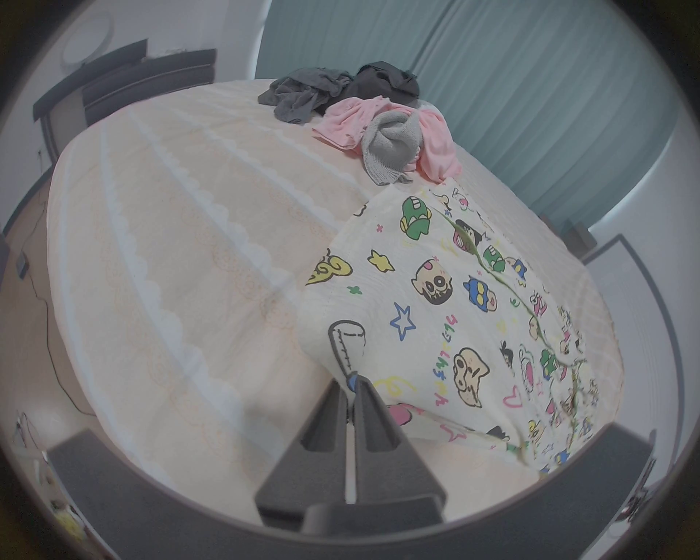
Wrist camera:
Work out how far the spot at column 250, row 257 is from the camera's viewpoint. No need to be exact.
13 centimetres

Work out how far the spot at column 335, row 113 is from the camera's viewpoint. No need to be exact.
26 centimetres

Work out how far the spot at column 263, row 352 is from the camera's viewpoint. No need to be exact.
10 centimetres

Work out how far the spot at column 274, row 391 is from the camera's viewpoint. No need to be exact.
9 centimetres

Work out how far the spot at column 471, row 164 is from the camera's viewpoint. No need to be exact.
65 centimetres

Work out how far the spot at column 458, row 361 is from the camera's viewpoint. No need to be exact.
13 centimetres

